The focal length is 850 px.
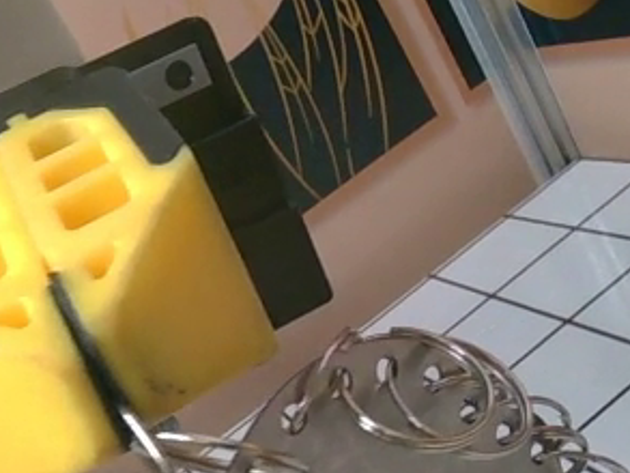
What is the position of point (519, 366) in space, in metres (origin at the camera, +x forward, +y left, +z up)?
(0.642, -0.152, -0.098)

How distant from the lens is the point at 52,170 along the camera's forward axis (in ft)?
0.422

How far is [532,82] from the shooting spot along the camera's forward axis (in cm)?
90.3

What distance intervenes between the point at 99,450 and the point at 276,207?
0.095 meters

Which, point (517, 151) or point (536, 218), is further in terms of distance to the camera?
point (517, 151)

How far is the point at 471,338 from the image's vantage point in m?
0.708

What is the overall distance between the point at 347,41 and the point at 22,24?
70.4 centimetres

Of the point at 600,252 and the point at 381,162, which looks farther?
the point at 381,162

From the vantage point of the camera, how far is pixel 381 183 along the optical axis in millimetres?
878

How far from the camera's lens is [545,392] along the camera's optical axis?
602 millimetres

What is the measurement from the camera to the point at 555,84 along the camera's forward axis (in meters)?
0.896

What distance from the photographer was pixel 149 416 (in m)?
0.098

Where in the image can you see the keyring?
[170, 443]

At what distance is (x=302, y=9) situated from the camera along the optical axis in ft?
2.719

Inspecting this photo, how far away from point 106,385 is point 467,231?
0.842 meters

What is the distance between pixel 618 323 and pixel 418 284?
25.4 cm

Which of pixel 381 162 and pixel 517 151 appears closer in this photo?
pixel 381 162

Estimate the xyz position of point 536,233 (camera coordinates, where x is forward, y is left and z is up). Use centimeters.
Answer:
(80.8, -20.4, 0.1)
